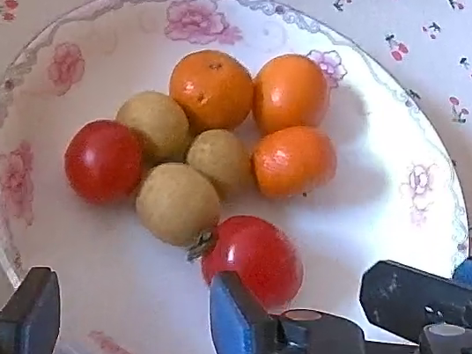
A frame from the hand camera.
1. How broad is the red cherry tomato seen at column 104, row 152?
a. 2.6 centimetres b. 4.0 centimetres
a
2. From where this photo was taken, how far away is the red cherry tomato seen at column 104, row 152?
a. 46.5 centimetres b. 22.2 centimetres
b
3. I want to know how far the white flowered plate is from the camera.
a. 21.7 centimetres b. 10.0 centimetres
a
